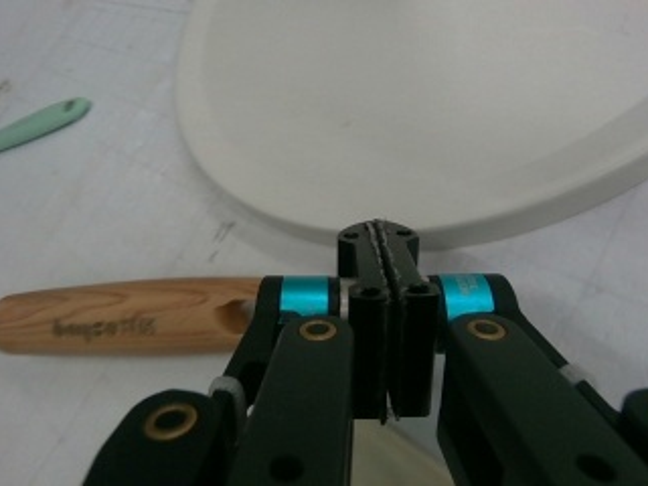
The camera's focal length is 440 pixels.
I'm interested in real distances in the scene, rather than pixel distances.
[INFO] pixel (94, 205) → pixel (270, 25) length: 10.6 centimeters
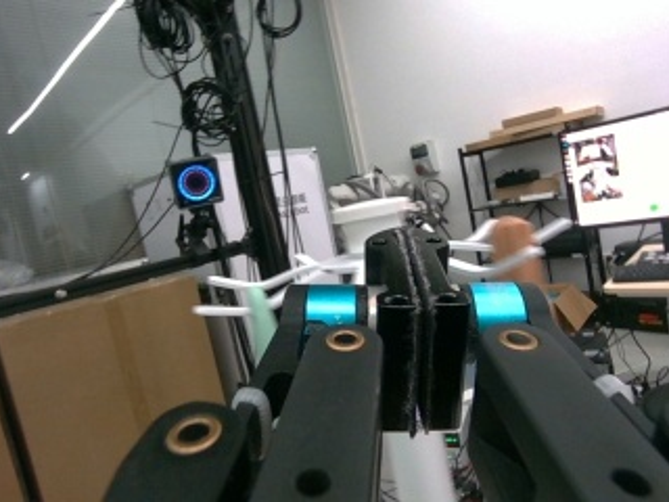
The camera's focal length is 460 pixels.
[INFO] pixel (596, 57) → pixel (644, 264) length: 172.9 centimeters
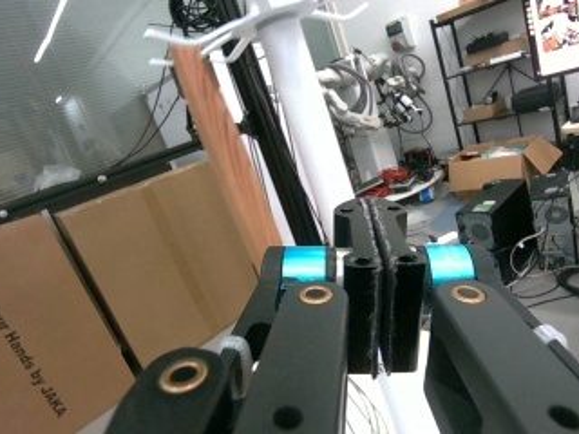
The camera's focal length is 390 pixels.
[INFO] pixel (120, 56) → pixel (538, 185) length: 263.7 centimeters
